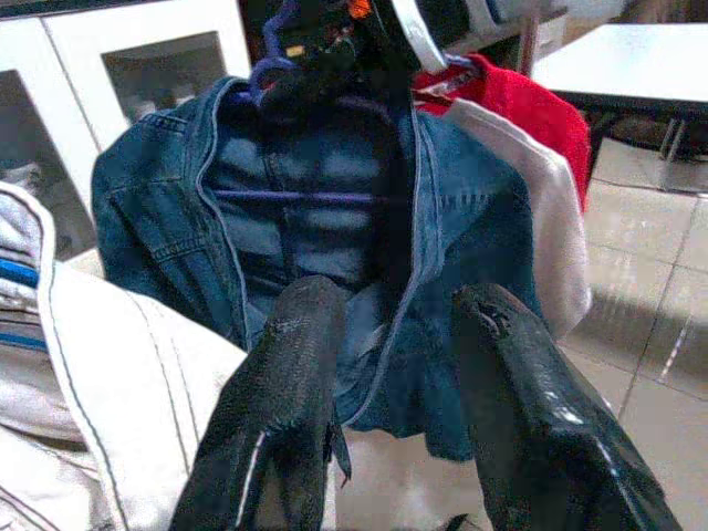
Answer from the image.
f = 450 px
Between the point at 507,93 and the point at 280,377, the one that lies farther from the camera is the point at 507,93.
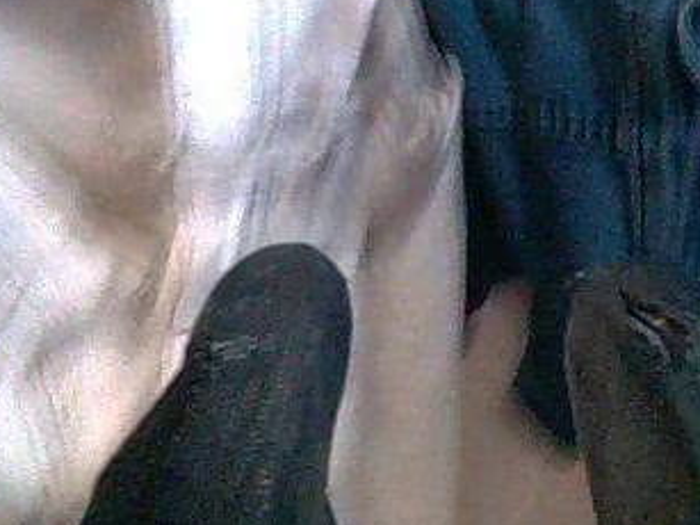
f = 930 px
Between the point at 443,151 and the point at 320,318, the one that lies farther from the camera is the point at 443,151.
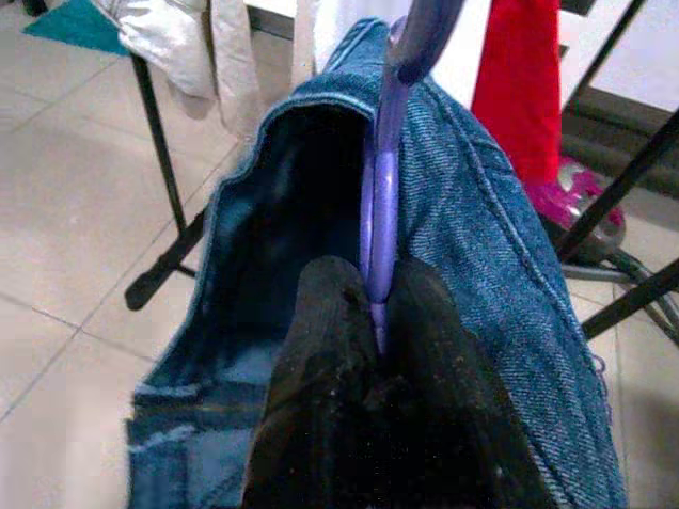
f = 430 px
Between the point at 667,323 and the point at 120,322, the one that lies farther from the camera is the point at 667,323.
